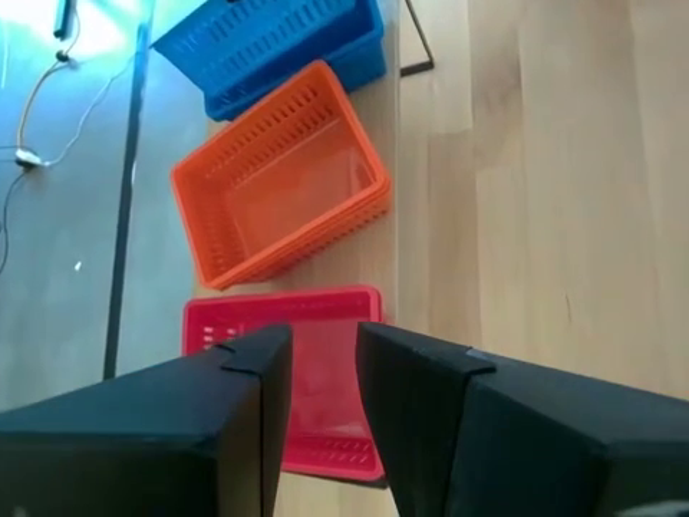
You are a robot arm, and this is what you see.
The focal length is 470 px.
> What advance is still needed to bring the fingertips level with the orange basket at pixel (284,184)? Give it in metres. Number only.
0.294
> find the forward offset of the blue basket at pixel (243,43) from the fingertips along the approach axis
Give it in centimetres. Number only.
30.1
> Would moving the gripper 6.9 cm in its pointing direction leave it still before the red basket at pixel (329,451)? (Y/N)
Y
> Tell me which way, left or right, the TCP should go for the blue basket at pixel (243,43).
left
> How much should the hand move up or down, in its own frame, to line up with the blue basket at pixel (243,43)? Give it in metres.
0.093 up
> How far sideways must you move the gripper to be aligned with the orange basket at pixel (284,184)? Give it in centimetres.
1.1 to the left
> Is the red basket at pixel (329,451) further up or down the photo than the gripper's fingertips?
down
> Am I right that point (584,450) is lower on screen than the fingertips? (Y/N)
Y
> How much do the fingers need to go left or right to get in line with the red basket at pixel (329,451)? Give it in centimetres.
1.9 to the right
